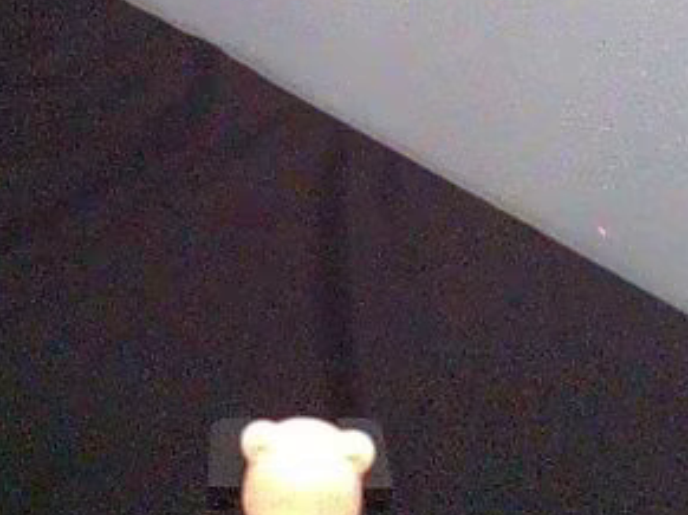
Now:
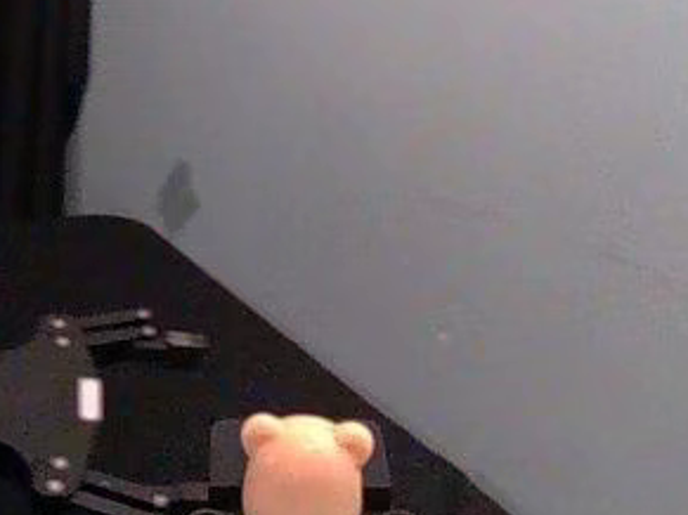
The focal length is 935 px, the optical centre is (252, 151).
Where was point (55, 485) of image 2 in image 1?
out of view
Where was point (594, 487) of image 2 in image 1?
[339, 30]
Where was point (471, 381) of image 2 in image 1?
out of view
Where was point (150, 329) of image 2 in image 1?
out of view
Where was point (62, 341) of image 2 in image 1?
out of view
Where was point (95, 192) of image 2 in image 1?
out of view
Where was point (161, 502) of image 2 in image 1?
out of view
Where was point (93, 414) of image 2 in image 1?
out of view
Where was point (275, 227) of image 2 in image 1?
out of view
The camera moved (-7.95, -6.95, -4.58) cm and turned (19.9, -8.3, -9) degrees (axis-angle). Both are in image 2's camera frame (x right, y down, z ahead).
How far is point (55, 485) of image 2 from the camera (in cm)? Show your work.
Match in image 1: out of view, so can't triangulate
Depth ≈ 35.6 cm
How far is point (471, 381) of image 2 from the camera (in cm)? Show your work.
Match in image 1: out of view, so can't triangulate
Depth ≈ 59.0 cm
